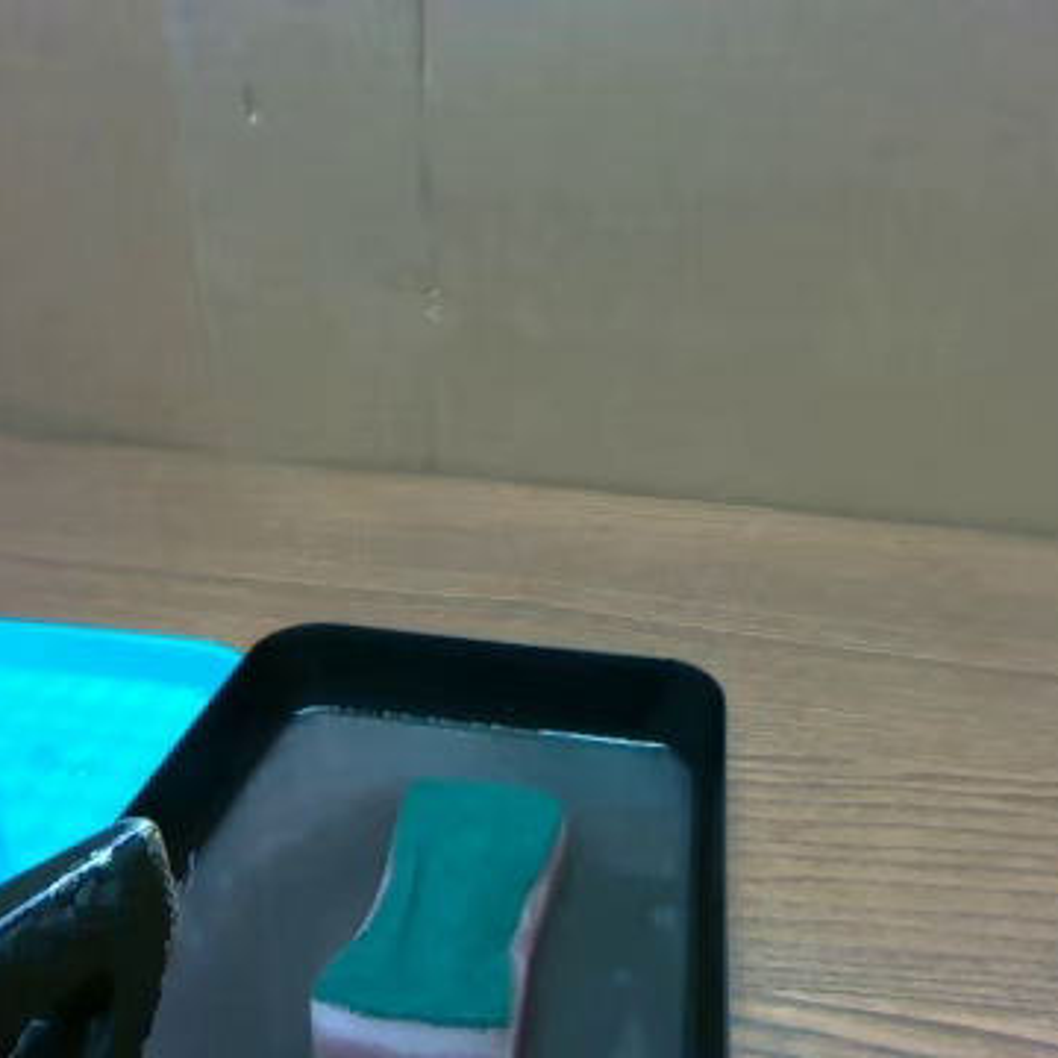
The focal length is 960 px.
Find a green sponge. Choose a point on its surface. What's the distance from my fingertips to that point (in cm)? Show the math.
Where the fingertips would meet: pixel (621, 875), depth ≈ 9.5 cm
Green sponge: pixel (427, 968), depth ≈ 25.9 cm
Forward = object depth - fingertip depth = 25.9 - 9.5 = 16.4 cm
Right of the fingertips ≈ -5.3 cm
Down from the fingertips ≈ 8.6 cm
Total distance = sqrt(forward^2 + right^2 + down^2) = sqrt(16.4^2 + (-5.3)^2 + 8.6^2) = 19.3 cm
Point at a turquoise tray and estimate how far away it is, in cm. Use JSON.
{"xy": [1, 721], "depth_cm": 38.0}
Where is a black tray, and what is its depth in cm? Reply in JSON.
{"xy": [354, 671], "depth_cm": 39.3}
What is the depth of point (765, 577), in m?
0.539
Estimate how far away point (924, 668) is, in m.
0.468
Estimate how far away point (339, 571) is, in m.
0.515
